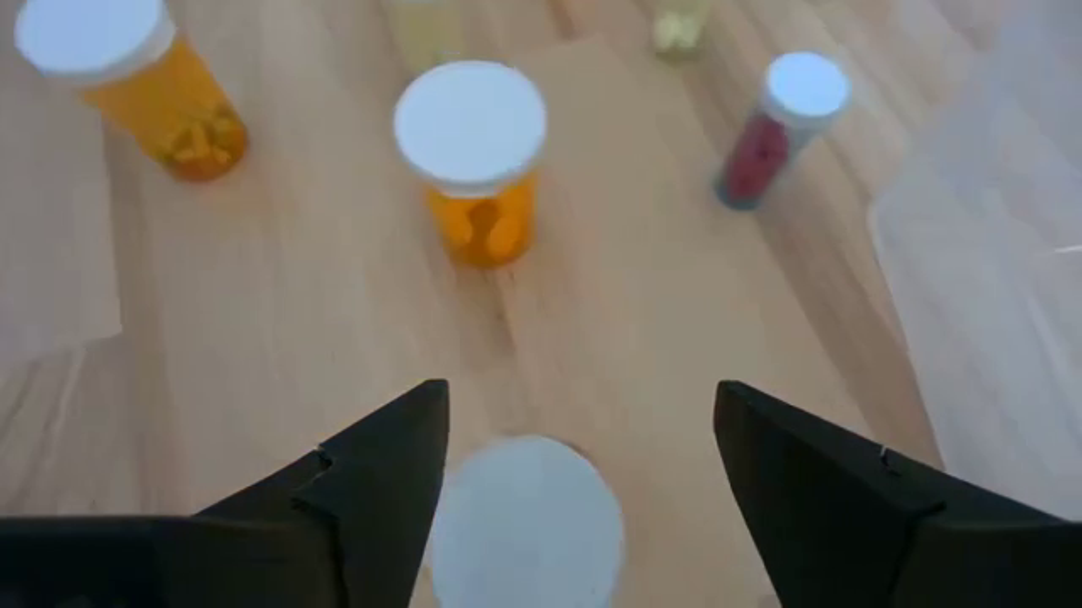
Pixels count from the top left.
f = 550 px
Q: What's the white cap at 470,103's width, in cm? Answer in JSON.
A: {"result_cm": 4.3}
